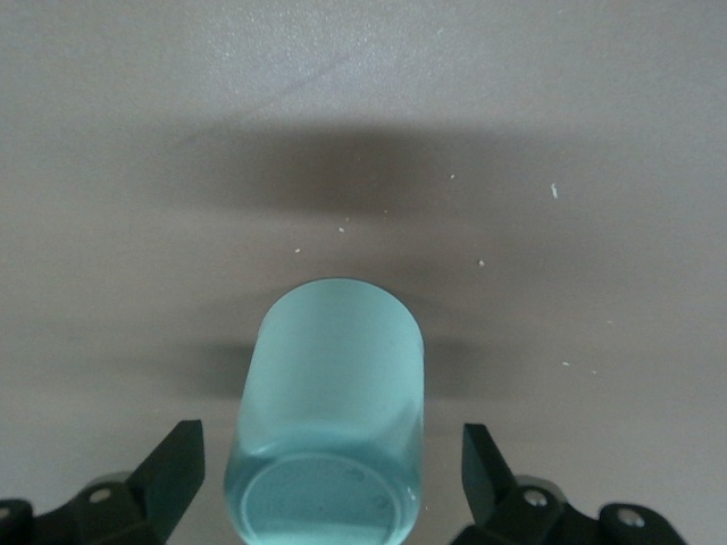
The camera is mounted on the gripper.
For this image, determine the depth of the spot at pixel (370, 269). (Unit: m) Approximately 0.185 m.
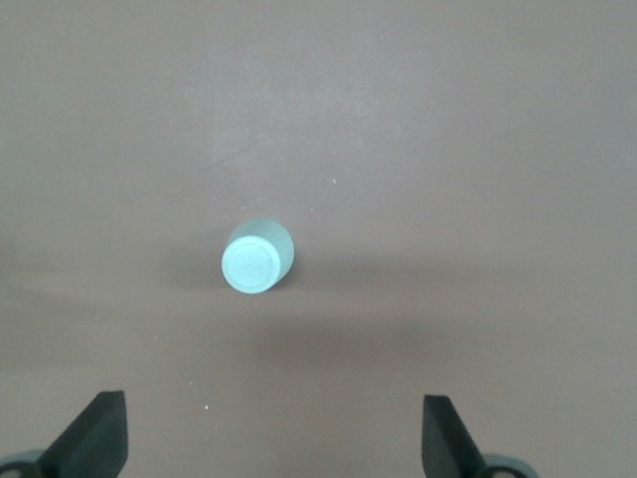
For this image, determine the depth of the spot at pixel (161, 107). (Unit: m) Approximately 0.542 m.
